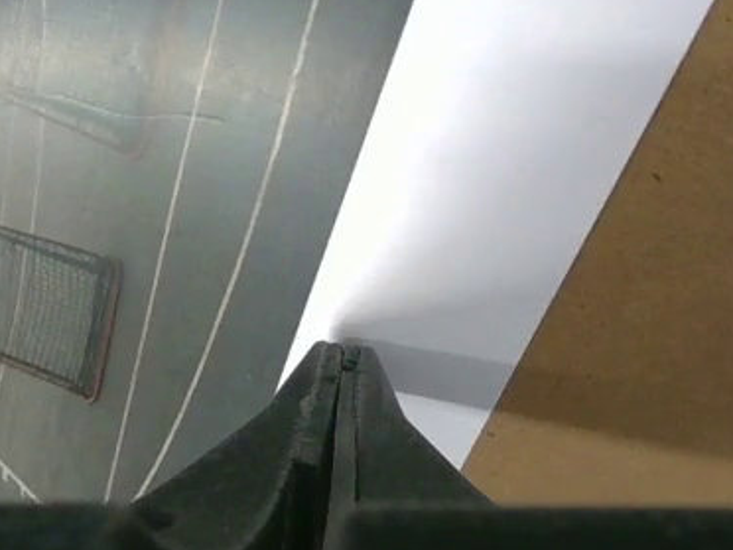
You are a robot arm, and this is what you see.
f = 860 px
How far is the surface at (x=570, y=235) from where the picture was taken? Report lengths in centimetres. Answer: 12.8 centimetres
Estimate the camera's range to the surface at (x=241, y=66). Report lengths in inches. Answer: 5.0 inches
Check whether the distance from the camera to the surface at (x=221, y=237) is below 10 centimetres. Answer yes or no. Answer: no
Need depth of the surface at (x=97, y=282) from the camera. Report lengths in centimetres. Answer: 15.4 centimetres
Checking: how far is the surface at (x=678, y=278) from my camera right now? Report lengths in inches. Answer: 5.0 inches
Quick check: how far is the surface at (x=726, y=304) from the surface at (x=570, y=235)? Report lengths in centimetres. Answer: 2.6 centimetres
